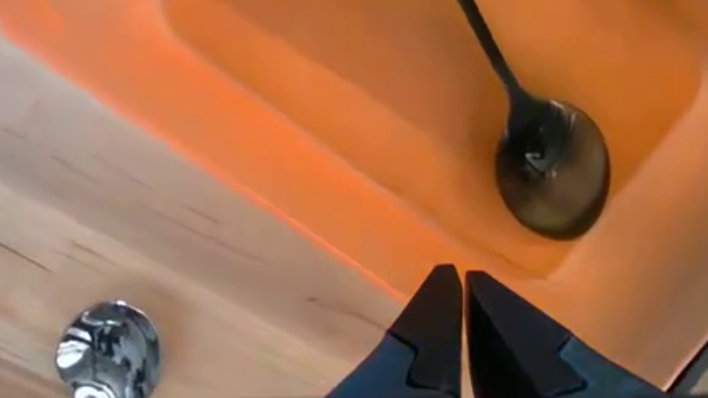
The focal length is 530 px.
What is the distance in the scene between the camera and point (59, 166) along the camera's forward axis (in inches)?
7.28

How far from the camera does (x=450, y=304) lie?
3.29 inches

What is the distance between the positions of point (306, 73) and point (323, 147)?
2.5cm

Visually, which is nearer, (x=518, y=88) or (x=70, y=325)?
(x=518, y=88)

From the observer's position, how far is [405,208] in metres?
0.186

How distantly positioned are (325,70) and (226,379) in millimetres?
117

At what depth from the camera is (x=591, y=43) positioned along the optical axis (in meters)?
0.169

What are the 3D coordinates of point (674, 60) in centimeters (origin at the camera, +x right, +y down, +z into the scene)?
(10.9, -4.7, 16.6)

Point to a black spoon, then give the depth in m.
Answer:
(520, 108), 0.173 m

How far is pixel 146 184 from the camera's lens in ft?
0.609

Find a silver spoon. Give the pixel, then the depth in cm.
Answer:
(107, 353), 18.5 cm

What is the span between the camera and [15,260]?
0.630 ft

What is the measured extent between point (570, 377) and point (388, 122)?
5.09 inches

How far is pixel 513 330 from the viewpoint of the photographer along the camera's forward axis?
7.4 centimetres

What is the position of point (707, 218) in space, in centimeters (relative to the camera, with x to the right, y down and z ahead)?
(11.2, 0.6, 15.4)

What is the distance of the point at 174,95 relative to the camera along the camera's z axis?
0.179 m

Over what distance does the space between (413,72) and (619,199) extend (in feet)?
0.280
